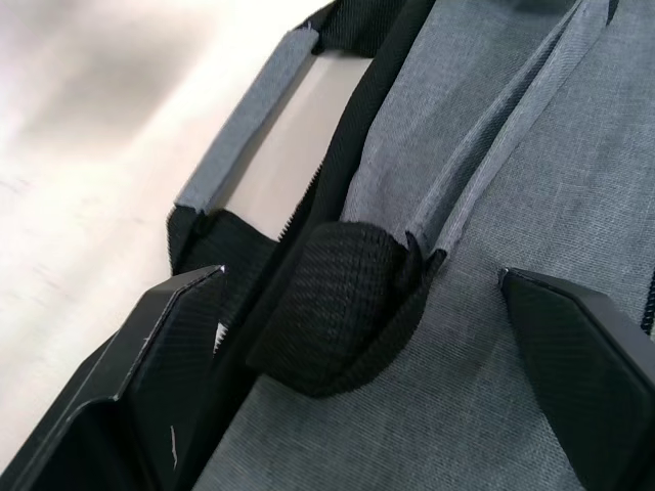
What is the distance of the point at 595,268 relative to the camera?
0.102 metres

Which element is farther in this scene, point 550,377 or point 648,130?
point 648,130

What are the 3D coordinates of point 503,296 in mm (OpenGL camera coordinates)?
(45, -13, -102)

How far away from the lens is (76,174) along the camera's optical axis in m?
0.165

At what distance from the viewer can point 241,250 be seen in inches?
5.40

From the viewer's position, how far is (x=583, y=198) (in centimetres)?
10.9

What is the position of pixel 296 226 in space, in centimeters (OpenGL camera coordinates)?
(-1.0, 0.7, -13.8)

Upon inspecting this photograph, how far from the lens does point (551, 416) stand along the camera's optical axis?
0.078 m

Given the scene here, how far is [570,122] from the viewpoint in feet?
0.391

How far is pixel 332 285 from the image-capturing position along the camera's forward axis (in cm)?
8.9

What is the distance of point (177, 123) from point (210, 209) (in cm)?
5.0

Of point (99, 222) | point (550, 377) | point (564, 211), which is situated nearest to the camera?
point (550, 377)

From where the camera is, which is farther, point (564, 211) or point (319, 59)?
point (319, 59)

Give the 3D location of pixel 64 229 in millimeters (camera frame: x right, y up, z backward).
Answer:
(-100, 6, -154)

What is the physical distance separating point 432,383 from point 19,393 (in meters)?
0.130

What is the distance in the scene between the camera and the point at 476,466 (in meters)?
0.088

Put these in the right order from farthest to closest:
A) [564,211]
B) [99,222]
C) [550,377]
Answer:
[99,222] > [564,211] > [550,377]

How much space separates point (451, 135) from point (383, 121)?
0.022m

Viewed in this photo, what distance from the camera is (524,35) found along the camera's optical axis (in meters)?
0.138

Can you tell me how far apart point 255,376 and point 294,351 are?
1.8 cm

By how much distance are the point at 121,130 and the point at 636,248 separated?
18.9cm

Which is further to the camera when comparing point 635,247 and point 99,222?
point 99,222

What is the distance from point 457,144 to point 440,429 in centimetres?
7.7
